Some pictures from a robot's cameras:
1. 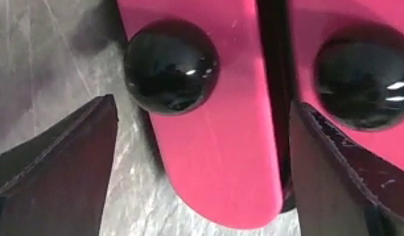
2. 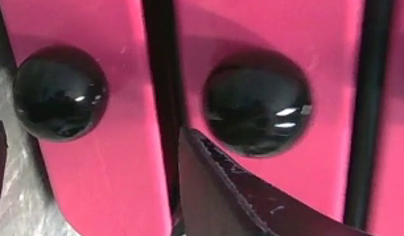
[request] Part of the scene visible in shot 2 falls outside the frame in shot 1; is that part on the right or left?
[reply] right
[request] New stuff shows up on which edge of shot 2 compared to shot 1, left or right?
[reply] right
